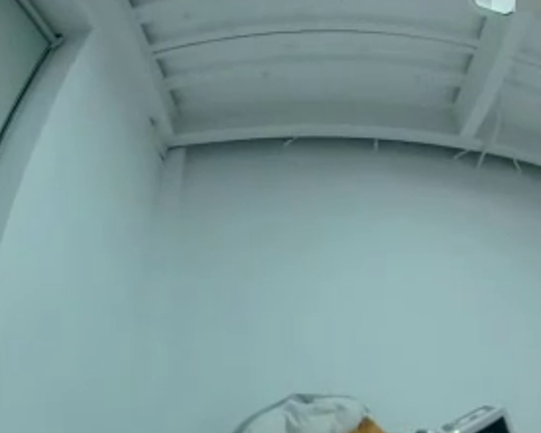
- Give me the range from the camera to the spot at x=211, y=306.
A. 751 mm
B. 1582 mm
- B. 1582 mm
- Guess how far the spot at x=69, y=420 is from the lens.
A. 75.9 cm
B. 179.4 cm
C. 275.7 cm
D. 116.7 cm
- A. 75.9 cm
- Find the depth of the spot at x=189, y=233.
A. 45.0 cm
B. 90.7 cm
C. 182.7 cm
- C. 182.7 cm
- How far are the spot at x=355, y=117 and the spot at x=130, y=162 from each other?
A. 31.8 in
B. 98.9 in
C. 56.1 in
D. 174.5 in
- C. 56.1 in
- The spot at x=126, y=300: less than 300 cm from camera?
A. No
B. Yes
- B. Yes
